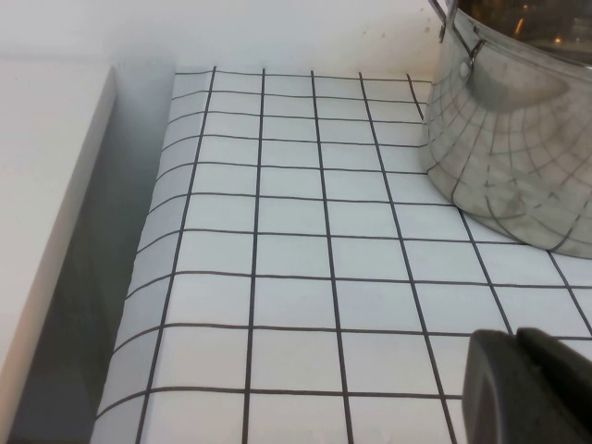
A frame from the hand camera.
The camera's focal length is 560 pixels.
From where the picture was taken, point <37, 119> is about 48.5 centimeters away.
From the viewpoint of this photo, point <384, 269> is 35.7 centimeters away.
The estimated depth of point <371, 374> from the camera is 29.5 centimeters.
